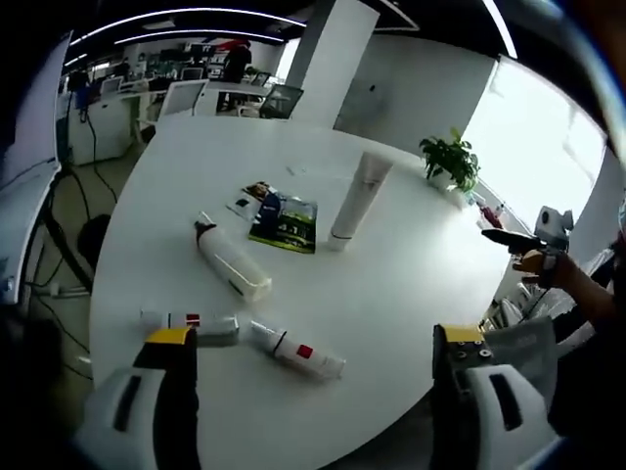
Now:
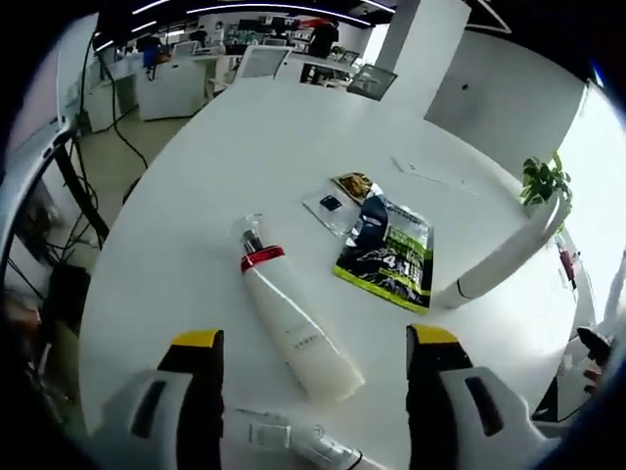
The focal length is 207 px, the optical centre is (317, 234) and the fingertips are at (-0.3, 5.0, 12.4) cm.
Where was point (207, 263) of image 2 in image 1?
[174, 246]
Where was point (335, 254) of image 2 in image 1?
[247, 229]
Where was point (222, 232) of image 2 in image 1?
[179, 228]
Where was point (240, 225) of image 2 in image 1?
[191, 219]
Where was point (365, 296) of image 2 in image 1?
[268, 247]
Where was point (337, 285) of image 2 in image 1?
[251, 244]
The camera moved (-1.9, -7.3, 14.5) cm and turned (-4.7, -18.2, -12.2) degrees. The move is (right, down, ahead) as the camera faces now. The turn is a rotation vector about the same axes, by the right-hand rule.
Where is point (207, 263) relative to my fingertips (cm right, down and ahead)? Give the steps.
Same point in image 1: (174, 246)
Lens distortion: too large to triangulate
Depth by eye: about 17.7 cm
Right of the camera: about -10.5 cm
Down from the camera: about 2.8 cm
Offset = (right, down, depth) - fingertips = (-10.5, 2.8, 17.7) - (-0.3, 5.0, 12.4) = (-10.2, -2.2, 5.3) cm
Between the fingers? no
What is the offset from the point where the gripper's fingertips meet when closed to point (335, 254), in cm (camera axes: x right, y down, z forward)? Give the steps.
Same point in image 1: (247, 229)
Lens distortion: small
With the camera's turn undone = (247, 229) rotated by (4.7, 18.2, 12.2) degrees = (319, 205)
Parallax in y = 205 - 254 = -49 px
Pixels from centre = 205 - 234 = -29 px
Depth = (focal length * move down - pixels from centre * move ahead) / parallax = (207 * (-7.3) - (-29) * 14.5) / (-49) = (-1511.1 - (-420.5)) / (-49) = -1090.6 / (-49) = 22.3 cm
Right of the camera = (x - centre x) * depth / focal length = (335 - 317) * 22.3 / 207 = 1.9 cm
Down from the camera = (y - centre y) * depth / focal length = (254 - 234) * 22.3 / 207 = 2.2 cm
Offset = (right, down, depth) - fingertips = (1.9, 2.2, 22.3) - (-0.3, 5.0, 12.4) = (2.2, -2.8, 9.9) cm
Between the fingers? no
